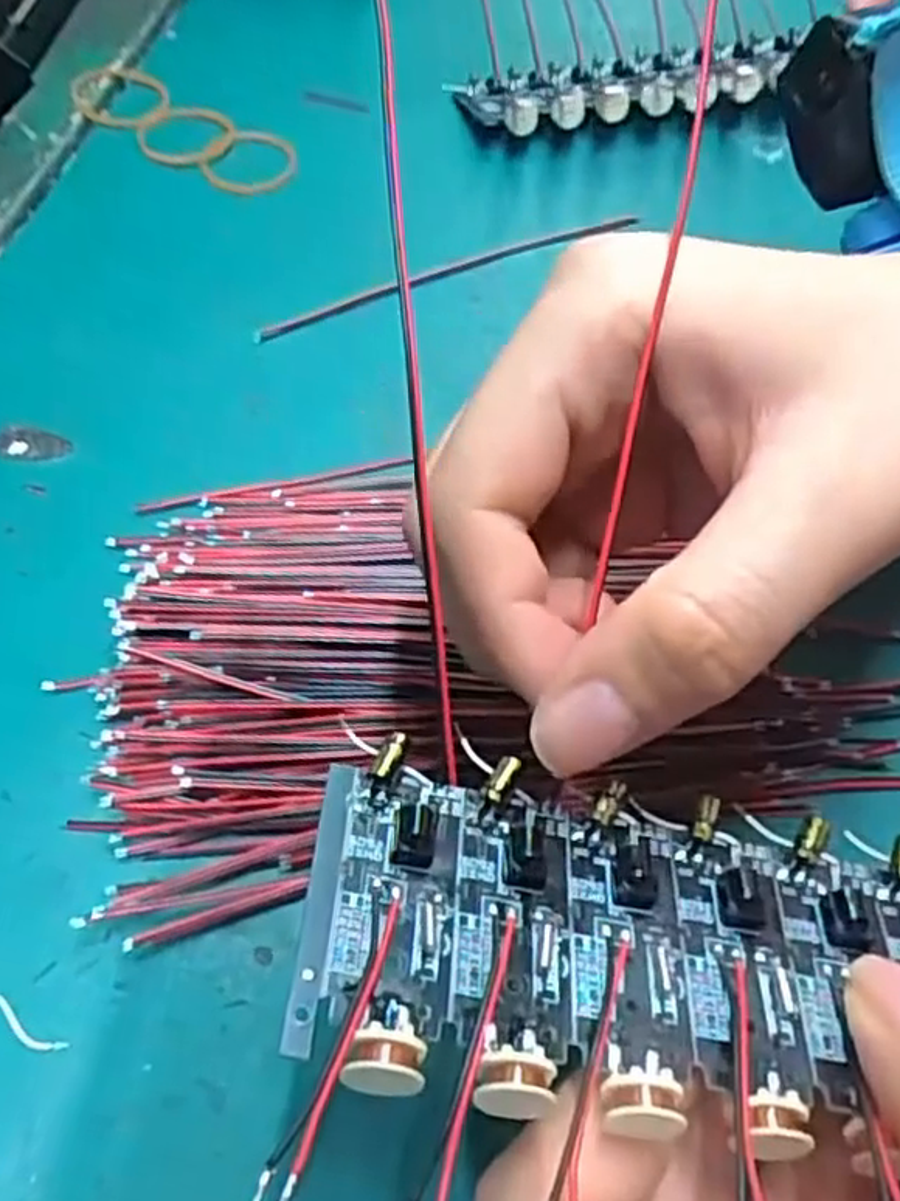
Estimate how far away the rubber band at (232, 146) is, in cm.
31.9
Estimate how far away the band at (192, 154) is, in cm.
32.4
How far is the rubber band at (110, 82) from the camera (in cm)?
33.1
